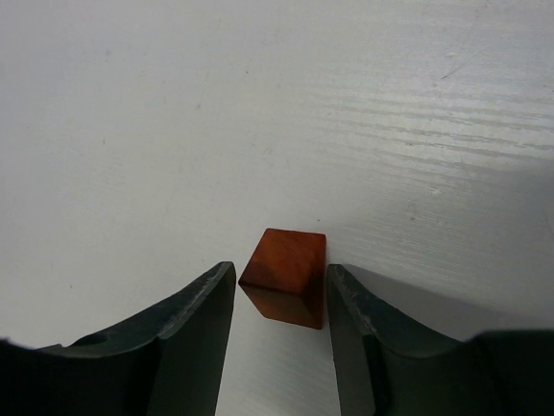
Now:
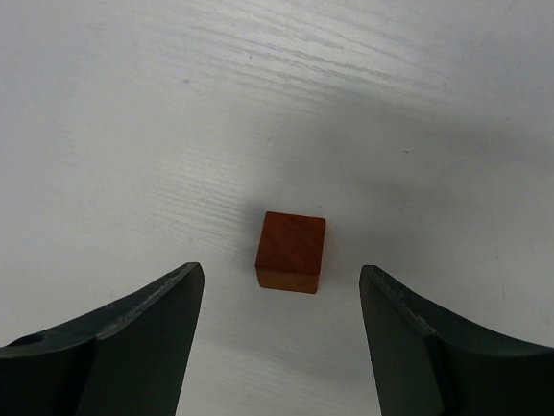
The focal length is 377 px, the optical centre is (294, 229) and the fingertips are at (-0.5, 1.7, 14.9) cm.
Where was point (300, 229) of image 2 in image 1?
[294, 245]
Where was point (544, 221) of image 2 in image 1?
out of view
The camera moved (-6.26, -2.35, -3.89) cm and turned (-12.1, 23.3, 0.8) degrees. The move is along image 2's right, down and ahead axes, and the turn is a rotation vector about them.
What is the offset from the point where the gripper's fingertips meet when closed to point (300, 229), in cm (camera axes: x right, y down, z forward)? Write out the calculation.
Same point in image 1: (294, 245)
Lens distortion: small
Corrected for the turn = (294, 245) rotated by (12.1, -23.3, -0.8) degrees = (129, 163)
Parallax in x = 129 − 300 = -171 px
Pixels from centre = 129 − 294 = -165 px
Depth = (focal length × move right − pixels from centre × move ahead) / parallax = (377 × (-6.26) − (-165) × (-3.89)) / (-171) = (-2360.02 − 641.85) / (-171) = -3001.87 / (-171) = 17.6 cm
Right of the camera = (x − centre x) × depth / focal length = (300 − 294) × 17.6 / 377 = 0.3 cm
Down from the camera = (y − centre y) × depth / focal length = (229 − 229) × 17.6 / 377 = 0.0 cm
From the fingertips = (right, down, depth) − fingertips = (0.3, 0.0, 17.6) − (-0.5, 1.7, 14.9) = (0.8, -1.7, 2.7) cm
Between the fingers? no
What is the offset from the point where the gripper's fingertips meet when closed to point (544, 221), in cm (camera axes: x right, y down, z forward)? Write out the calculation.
Same point in image 1: out of view, so can't triangulate
Estimated depth ≈ 16.9 cm
Right of the camera ≈ 11.4 cm
Down from the camera ≈ -0.3 cm
From the fingertips = (right, down, depth) − fingertips = (11.4, -0.3, 16.9) − (-0.5, 1.7, 14.9) = (11.9, -2.0, 2.0) cm
Between the fingers? no
